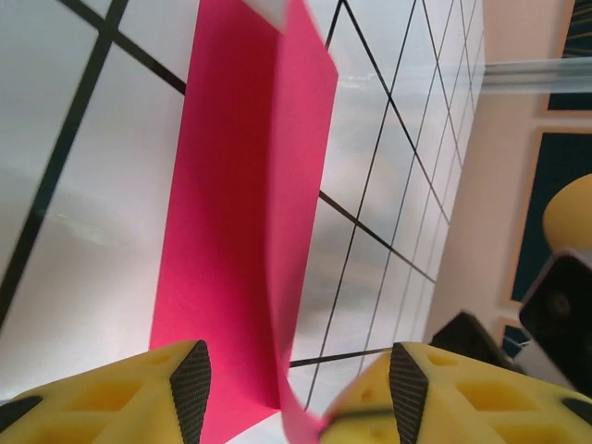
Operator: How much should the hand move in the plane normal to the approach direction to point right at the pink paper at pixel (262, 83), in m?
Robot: To center the pink paper at pixel (262, 83) on the tool axis, the gripper moves 0.015m left and 0.057m up.
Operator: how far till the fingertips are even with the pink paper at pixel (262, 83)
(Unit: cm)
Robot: To be level with the pink paper at pixel (262, 83), the gripper must still advance 9.2cm.
